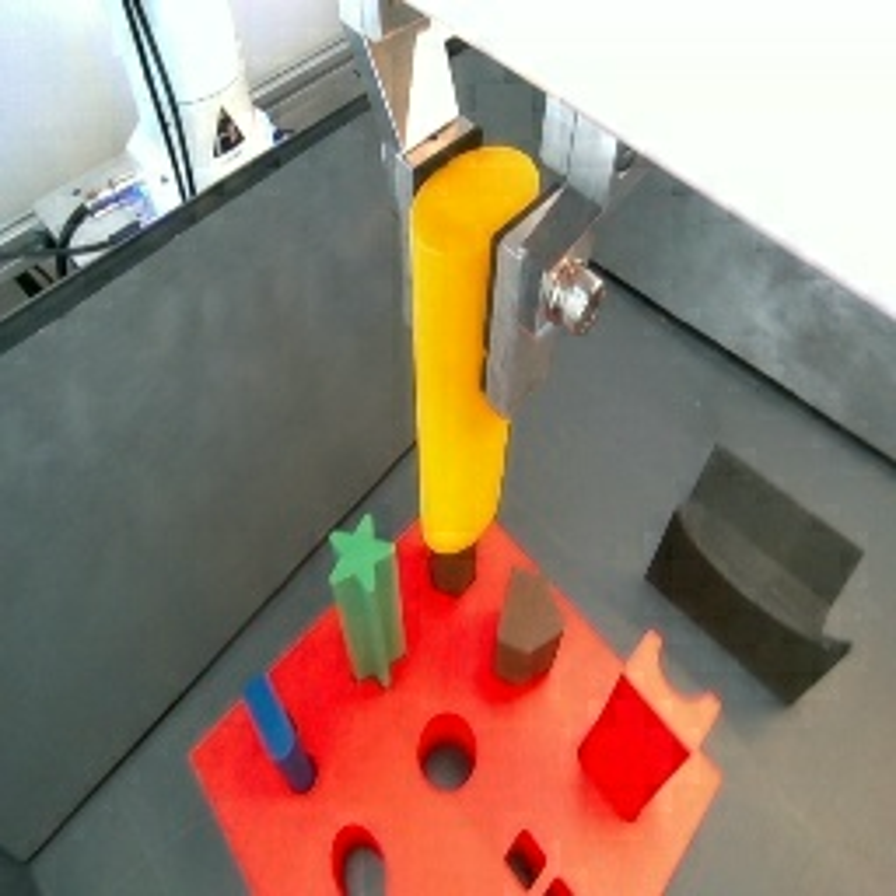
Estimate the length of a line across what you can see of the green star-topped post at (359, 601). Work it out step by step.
True span ≈ 3.4 cm
Edges: (336, 604), (395, 597)
Apparent span = √((395 - 336)² + (604 - 597)²) = 59 px
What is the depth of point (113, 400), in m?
0.374
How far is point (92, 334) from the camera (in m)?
0.367
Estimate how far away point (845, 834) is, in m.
0.357
